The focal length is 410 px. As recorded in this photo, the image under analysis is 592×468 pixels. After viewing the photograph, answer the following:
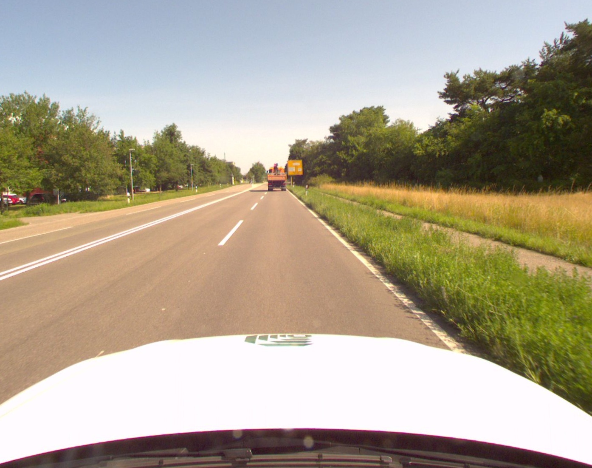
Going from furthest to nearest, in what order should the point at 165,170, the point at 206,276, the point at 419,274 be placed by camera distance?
the point at 165,170, the point at 206,276, the point at 419,274

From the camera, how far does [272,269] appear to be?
23.3 ft

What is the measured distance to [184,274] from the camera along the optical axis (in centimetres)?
669

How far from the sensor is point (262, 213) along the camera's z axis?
1848 centimetres

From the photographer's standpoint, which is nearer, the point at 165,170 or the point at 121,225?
the point at 121,225

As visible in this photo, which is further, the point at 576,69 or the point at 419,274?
the point at 576,69

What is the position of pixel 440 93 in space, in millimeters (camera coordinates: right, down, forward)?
(18271, -17797, 51887)

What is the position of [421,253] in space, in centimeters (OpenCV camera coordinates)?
(189, 26, 653)

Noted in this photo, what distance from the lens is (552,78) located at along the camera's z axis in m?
38.6

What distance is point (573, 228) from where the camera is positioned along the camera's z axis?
10029mm

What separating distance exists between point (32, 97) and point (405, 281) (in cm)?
4848

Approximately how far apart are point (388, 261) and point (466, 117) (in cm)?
4111

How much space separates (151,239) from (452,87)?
48471 millimetres

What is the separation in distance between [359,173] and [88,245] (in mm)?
58065

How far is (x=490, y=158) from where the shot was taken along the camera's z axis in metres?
41.8

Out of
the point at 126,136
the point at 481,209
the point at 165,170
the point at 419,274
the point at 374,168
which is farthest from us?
the point at 165,170

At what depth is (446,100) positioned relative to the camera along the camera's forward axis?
50.1 meters

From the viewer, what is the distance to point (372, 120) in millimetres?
76195

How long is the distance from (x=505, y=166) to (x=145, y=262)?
38.9 meters

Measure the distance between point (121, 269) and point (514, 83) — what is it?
52900 millimetres

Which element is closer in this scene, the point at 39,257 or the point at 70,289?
the point at 70,289

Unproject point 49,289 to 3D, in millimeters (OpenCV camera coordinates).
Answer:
(-3558, 767, 5864)

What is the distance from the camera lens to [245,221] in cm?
1523
